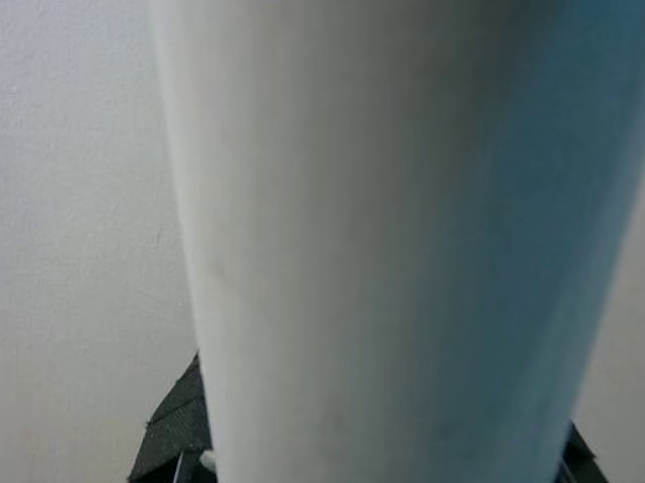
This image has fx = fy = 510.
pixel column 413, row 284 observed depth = 45 mm
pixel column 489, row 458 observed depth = 55 mm
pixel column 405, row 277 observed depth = 44 mm
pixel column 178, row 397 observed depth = 77 mm
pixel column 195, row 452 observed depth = 65 mm
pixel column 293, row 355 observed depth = 49 mm
